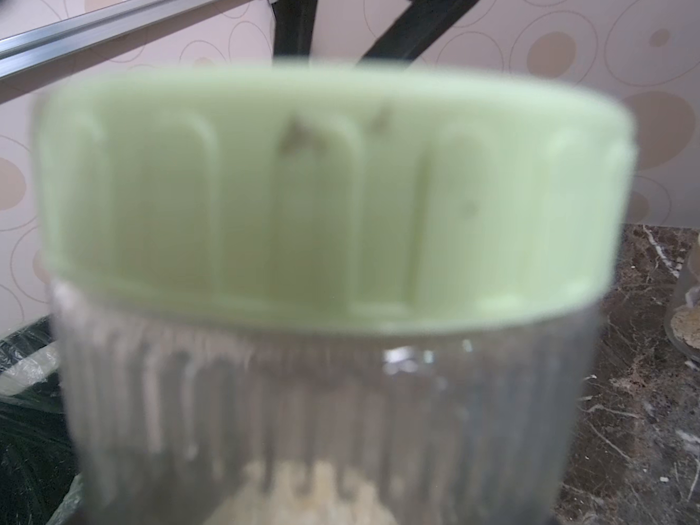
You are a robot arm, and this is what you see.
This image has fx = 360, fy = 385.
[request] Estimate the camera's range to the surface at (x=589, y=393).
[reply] roughly 38.5 cm
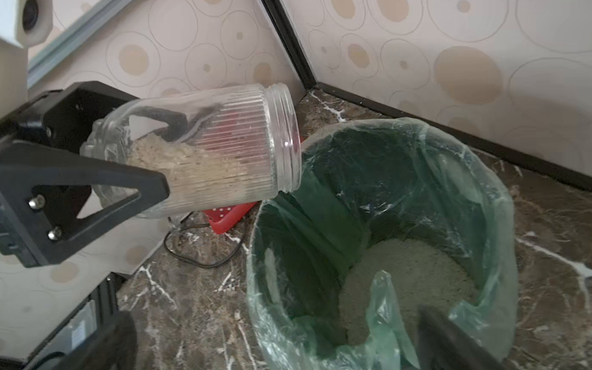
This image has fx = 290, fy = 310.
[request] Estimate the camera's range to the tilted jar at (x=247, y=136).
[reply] roughly 18.0 cm
